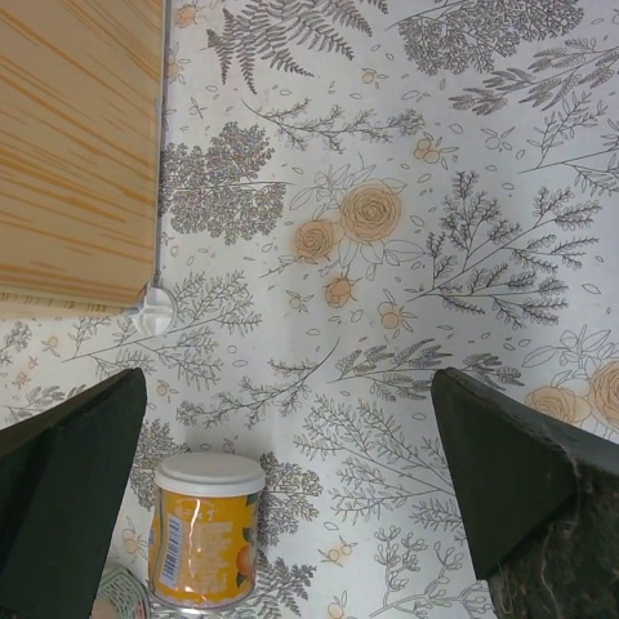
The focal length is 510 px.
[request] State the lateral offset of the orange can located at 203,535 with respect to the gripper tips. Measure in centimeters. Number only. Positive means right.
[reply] -4.8
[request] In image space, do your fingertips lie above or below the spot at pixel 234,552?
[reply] above
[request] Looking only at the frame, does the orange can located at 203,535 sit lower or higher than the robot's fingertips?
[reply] lower
